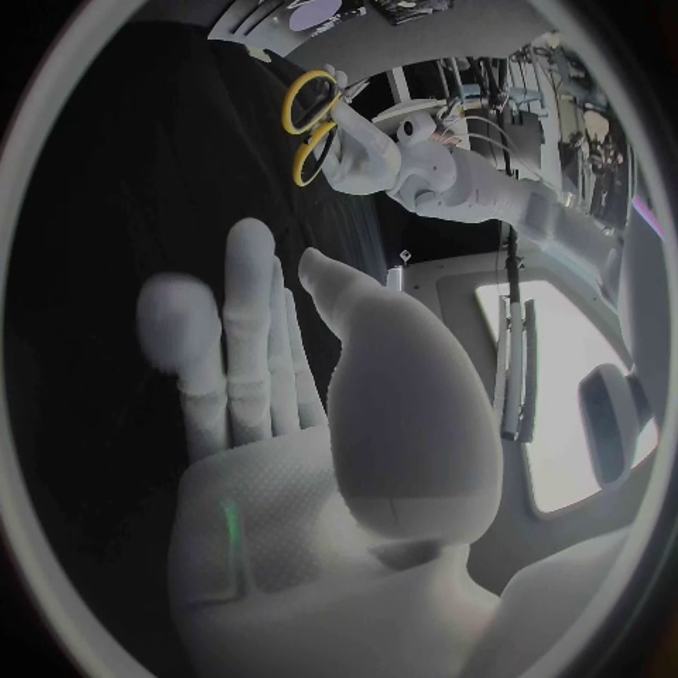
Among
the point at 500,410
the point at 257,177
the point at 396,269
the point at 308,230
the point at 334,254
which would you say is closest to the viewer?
the point at 500,410

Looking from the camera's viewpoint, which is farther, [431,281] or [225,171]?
[431,281]

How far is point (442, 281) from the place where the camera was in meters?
2.20

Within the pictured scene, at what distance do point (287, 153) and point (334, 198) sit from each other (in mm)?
459

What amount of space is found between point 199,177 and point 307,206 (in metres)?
0.53

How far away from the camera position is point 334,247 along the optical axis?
41.58 inches

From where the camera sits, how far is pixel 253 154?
507 mm

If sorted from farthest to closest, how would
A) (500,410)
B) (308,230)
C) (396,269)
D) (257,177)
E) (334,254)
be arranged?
(396,269), (334,254), (308,230), (257,177), (500,410)

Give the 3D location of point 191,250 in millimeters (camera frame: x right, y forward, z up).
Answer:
(-343, 367, 169)

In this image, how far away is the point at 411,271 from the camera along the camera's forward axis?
2554mm

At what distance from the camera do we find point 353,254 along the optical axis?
1348 millimetres

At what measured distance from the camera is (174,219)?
0.32 m

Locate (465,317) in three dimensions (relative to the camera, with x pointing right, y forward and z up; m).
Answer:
(1.438, 1.778, 0.184)

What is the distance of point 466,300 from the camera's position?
189.4 cm

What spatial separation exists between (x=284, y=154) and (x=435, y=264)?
8.128ft

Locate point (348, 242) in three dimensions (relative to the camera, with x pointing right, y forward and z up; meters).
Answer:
(0.104, 1.255, 0.532)

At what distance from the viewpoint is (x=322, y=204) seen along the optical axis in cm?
93.7

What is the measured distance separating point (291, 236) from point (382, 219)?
6.880 ft

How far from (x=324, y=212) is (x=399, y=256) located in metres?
2.02

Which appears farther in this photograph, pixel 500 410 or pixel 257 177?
pixel 257 177

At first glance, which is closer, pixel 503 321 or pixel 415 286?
pixel 503 321

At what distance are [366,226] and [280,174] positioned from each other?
125.6cm

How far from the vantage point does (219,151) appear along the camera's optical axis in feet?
1.30
